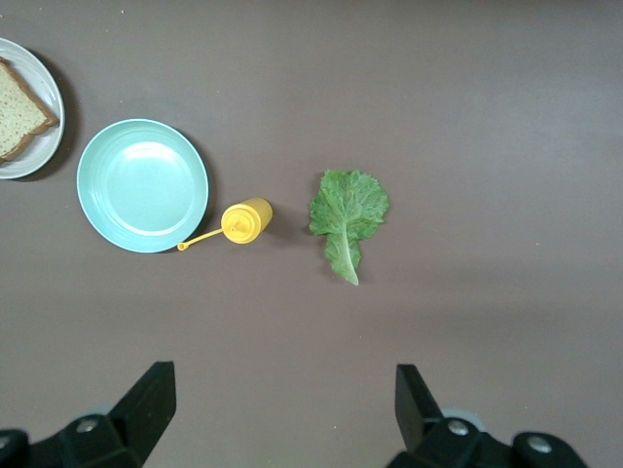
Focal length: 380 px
### how much farther is the leaf at 348,213 compared to the bottle at 243,221
Measure in cm. Just the number.
12.7

### the depth at the surface at 533,340 in cm? Just the number.
60.9

### please estimate depth for the surface at 102,423
Measure in cm. Just the number.
10.9

### What's the depth of the green plate at 142,185 in this frame in cm? Just the number.
57.8

### Estimate how far from the lens the surface at 427,413 is. Measure in cm. Just the number.
11.4

### 70 cm — is the surface at 512,21 closer than that to the camera? Yes or no?
yes

